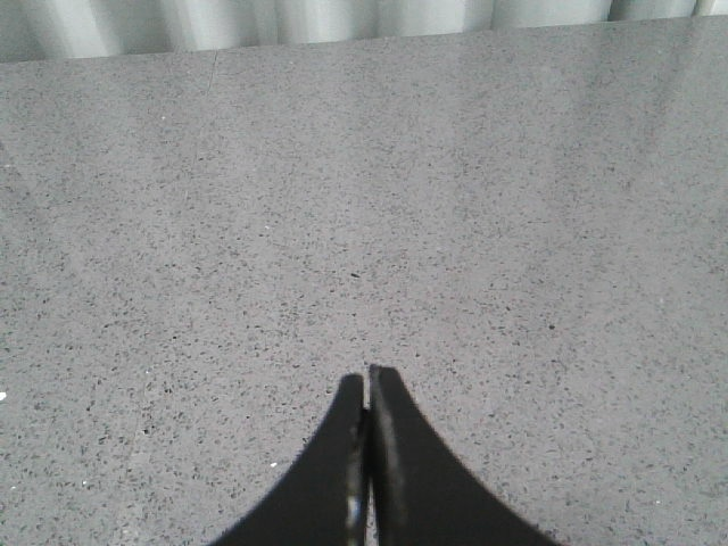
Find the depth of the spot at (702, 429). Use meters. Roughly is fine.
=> roughly 0.29 m
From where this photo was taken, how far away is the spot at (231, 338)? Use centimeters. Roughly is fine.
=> roughly 34 cm
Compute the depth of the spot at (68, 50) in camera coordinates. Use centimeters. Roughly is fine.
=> roughly 61 cm
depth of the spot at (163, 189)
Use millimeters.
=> roughly 442 mm
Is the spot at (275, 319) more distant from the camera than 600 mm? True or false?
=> false
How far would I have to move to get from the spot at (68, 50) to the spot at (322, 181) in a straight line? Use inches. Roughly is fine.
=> roughly 14 in
